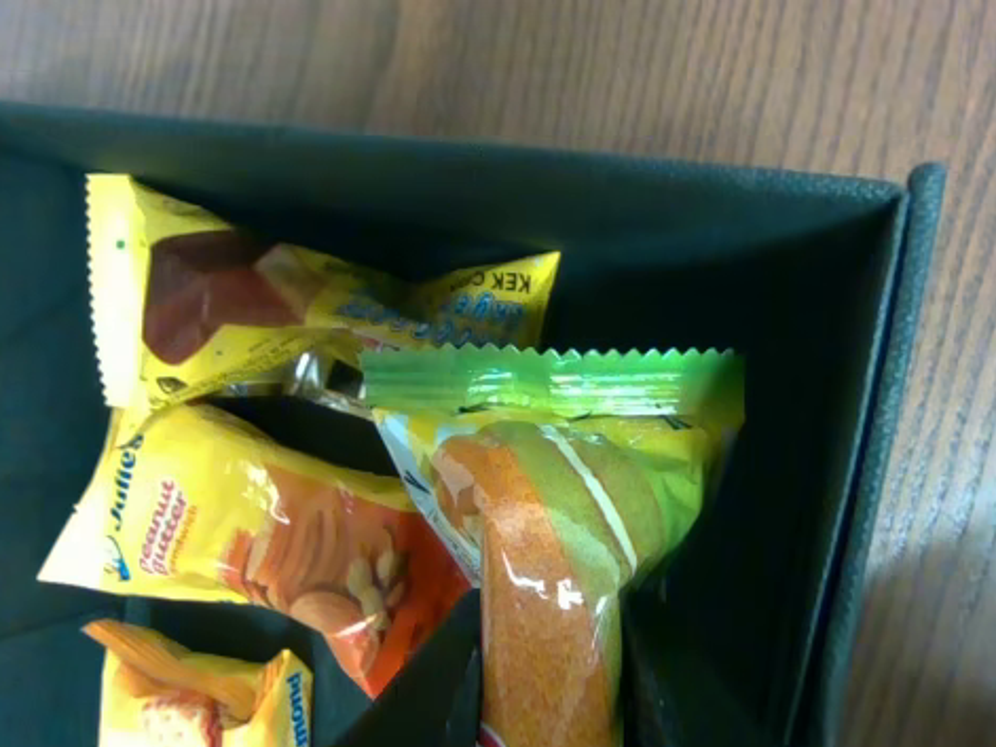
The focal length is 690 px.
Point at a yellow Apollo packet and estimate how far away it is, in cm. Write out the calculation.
Location: (197, 707)
Endpoints: (102, 690), (309, 690)
Span in the image = 309 - 102 = 207 px
Actual span ≈ 5.1 cm
Distance from the camera = focal length × actual span / span in the image = 690 × 5.1 / 207 = 17.0 cm
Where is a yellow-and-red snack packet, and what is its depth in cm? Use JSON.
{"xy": [220, 517], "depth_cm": 15.0}
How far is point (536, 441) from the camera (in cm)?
8.6
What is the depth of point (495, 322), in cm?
13.8
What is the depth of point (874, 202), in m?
0.07
